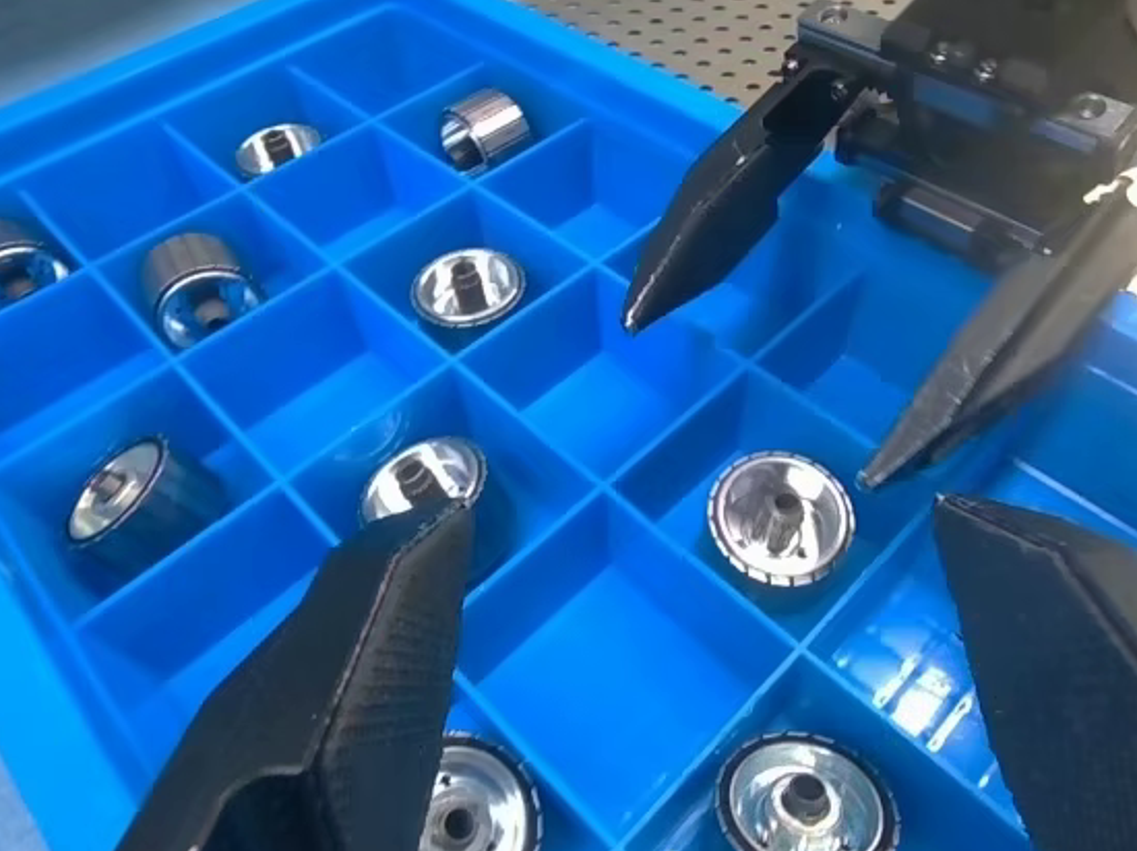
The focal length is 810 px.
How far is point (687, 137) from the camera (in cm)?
24.9
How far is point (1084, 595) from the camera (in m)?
0.072
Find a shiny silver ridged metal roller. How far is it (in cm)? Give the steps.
Pixel: (199, 288)
Edges: (153, 308), (234, 259)
Size in the image = √((234 − 153)² + (308 − 259)²) = 95 px
Actual size ≈ 2.8 cm
Distance from the camera = focal length × actual size / size in the image = 810 × 2.8 / 95 = 23.9 cm
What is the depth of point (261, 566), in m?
0.202
